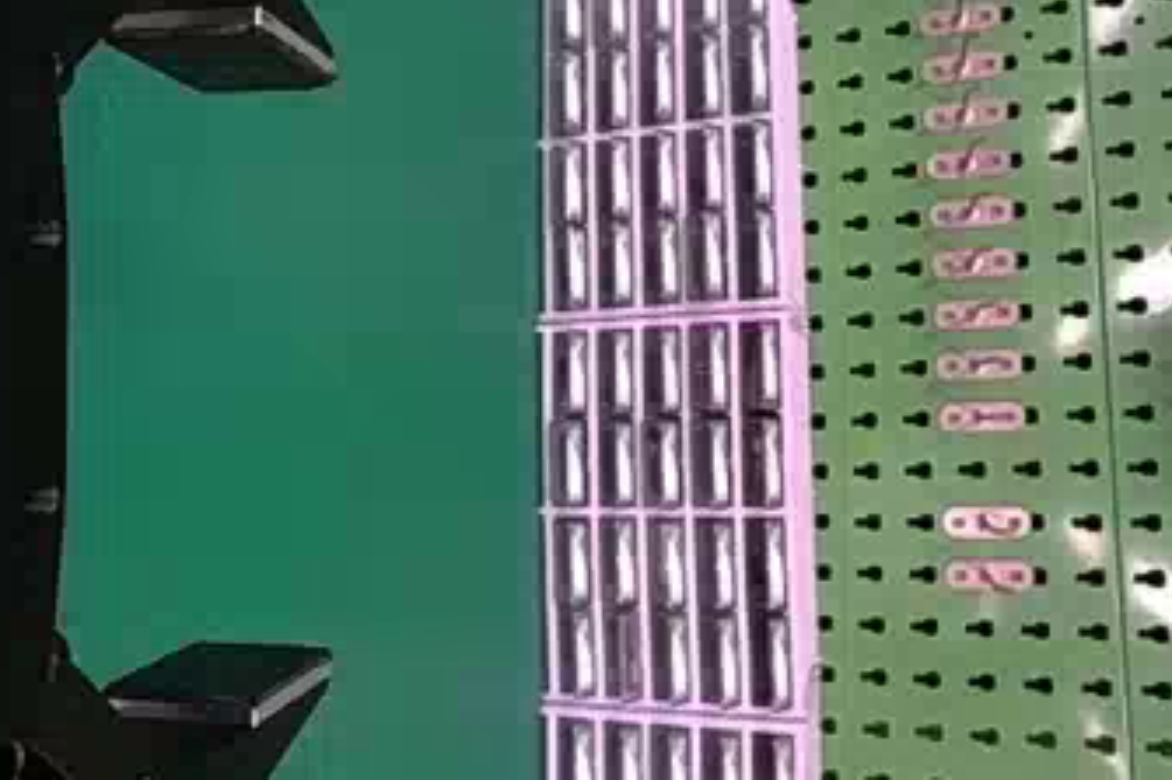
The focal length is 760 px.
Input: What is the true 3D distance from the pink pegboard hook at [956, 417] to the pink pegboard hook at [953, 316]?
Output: 9.9 cm
